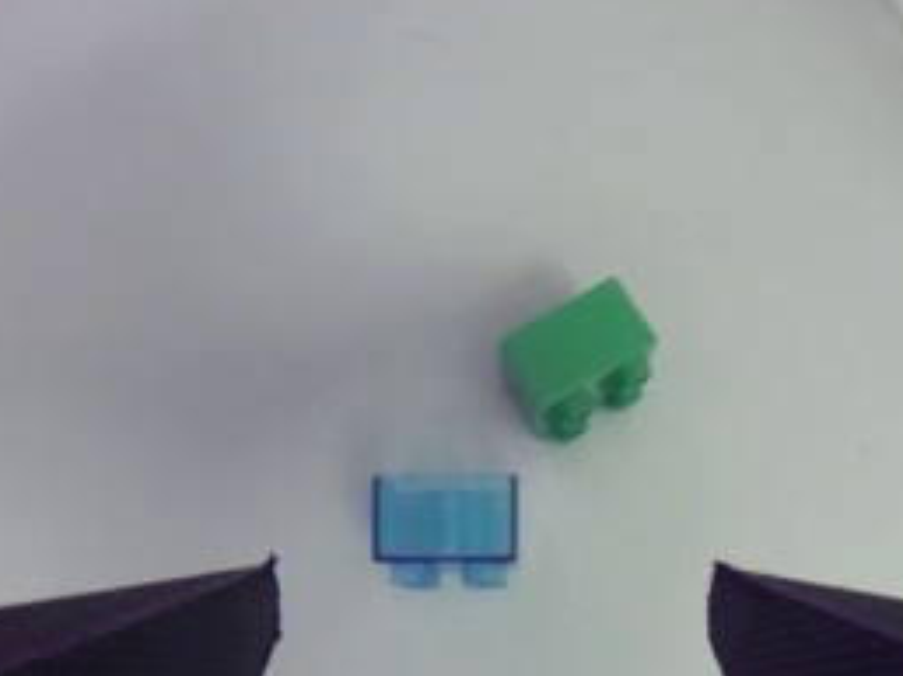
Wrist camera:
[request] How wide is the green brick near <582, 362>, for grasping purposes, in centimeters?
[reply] Roughly 3.5 centimeters.
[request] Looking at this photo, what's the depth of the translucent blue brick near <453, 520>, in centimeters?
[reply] Roughly 17.0 centimeters.
